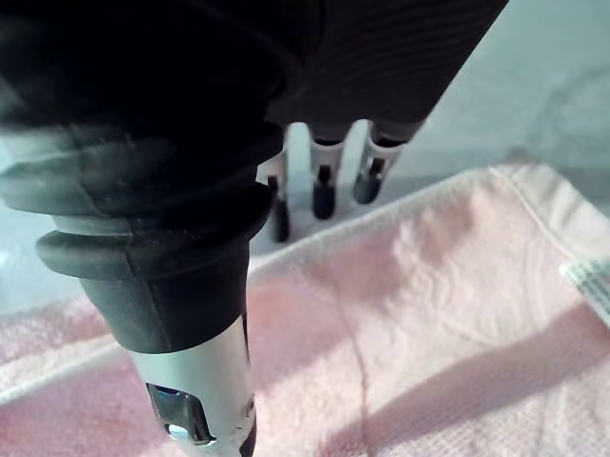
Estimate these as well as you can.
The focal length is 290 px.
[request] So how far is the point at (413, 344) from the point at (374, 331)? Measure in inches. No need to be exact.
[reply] 1in
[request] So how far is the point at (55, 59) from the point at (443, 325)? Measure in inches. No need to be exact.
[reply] 8in
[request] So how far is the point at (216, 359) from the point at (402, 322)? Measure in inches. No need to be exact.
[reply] 6in
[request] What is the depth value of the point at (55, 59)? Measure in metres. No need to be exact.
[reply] Estimated at 0.04m.
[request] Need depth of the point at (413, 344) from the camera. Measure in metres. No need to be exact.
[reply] That's 0.18m.
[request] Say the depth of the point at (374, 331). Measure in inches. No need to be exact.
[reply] Maybe 7in.
